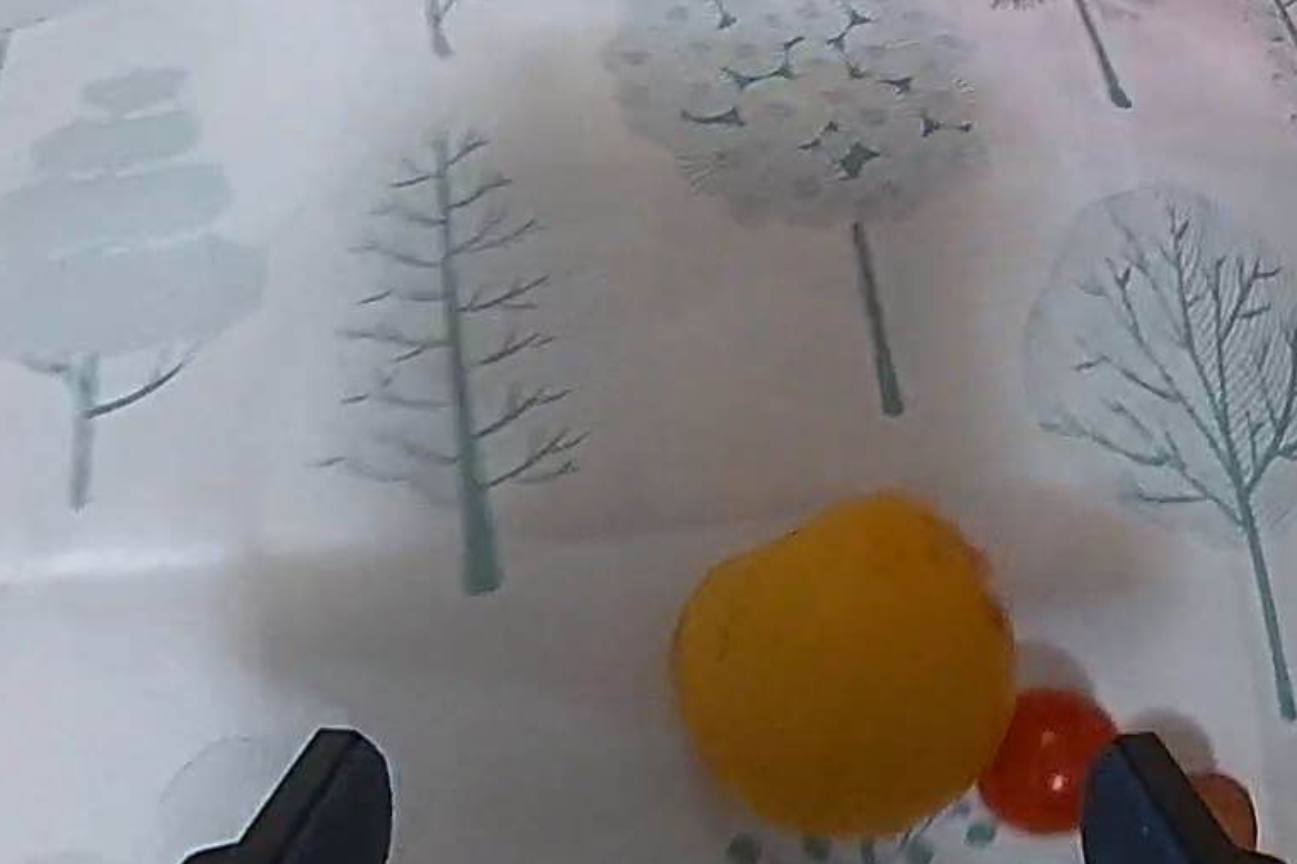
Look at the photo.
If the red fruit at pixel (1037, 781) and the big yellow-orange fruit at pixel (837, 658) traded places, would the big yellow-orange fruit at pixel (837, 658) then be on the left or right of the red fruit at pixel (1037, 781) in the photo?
right

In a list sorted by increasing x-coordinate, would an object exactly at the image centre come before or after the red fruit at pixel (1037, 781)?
before

